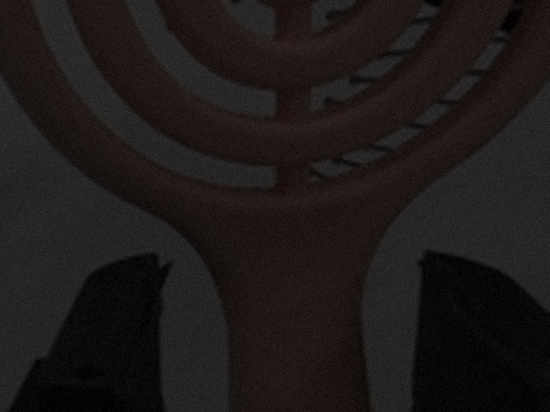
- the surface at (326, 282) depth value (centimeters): 9.4
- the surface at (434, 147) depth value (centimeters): 9.0
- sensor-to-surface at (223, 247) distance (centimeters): 9.1
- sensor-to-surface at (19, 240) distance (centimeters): 27.5
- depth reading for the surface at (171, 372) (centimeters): 23.0
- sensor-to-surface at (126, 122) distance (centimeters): 35.2
